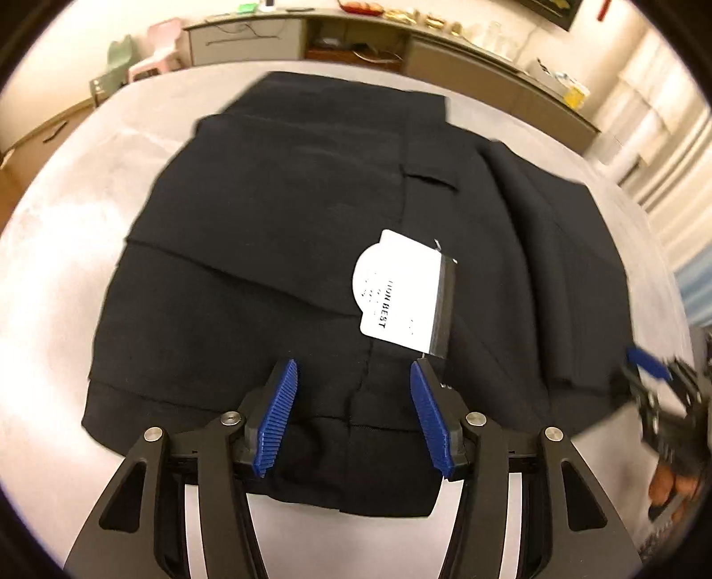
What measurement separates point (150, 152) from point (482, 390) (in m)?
0.34

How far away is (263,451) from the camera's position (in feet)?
0.21

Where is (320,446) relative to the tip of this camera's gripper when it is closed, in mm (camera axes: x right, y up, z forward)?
(-15, -35, -19)

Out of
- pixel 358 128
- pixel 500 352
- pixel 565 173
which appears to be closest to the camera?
pixel 500 352

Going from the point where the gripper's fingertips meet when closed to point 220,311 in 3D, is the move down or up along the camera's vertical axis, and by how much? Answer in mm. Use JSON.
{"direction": "up", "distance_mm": 26}

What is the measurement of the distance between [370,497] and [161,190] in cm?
22.6

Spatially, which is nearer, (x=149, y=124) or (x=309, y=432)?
(x=309, y=432)

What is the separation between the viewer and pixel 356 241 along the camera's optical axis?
6.23 inches

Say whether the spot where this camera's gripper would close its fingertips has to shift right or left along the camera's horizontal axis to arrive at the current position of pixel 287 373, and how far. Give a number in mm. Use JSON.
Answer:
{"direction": "left", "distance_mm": 25}

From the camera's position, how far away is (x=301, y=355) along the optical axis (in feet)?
0.42

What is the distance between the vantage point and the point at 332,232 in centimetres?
15.9

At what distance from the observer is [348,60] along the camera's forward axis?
97.2 centimetres

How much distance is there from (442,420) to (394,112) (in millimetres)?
264

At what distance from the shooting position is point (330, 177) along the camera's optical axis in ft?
0.57

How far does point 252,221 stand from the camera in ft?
0.49

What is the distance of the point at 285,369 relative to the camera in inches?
4.06

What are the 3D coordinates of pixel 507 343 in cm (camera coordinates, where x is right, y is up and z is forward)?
(9.7, -3.1, 15.2)

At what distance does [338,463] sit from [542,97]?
162.3cm

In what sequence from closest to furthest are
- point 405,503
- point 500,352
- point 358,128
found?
point 405,503 < point 500,352 < point 358,128

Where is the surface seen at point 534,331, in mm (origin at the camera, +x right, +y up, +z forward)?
(124, -25, 157)

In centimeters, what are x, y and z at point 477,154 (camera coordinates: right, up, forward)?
(11.8, 13.2, 21.7)

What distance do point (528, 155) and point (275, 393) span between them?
0.39 metres

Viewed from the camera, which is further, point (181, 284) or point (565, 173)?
point (565, 173)

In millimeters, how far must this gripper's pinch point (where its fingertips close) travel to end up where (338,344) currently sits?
13

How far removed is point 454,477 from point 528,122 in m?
1.63

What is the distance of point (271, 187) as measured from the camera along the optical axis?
16.4 cm
